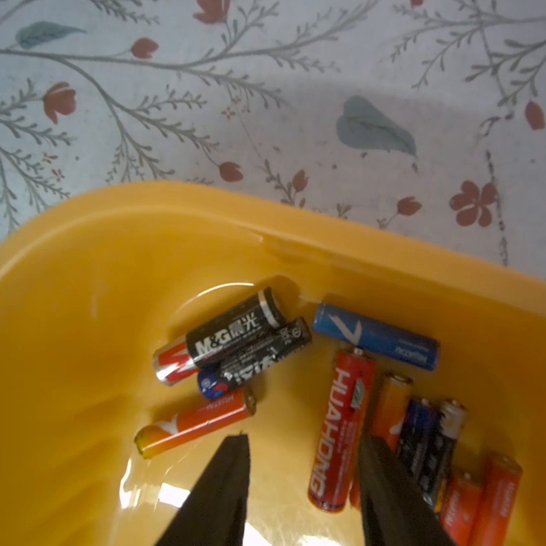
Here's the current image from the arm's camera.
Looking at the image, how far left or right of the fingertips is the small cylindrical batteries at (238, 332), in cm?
2.3 centimetres to the left.
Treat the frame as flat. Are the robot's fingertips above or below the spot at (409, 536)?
The robot's fingertips appear above the spot at (409, 536) in the frame.
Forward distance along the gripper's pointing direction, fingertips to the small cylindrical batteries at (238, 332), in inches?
Roughly 1.2 inches ahead of the tips.
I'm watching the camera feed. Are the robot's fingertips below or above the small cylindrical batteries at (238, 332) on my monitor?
In the frame, the robot's fingertips are below the small cylindrical batteries at (238, 332).
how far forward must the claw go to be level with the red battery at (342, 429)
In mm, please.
Still 13 millimetres.
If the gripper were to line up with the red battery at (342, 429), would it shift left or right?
Right for the red battery at (342, 429).
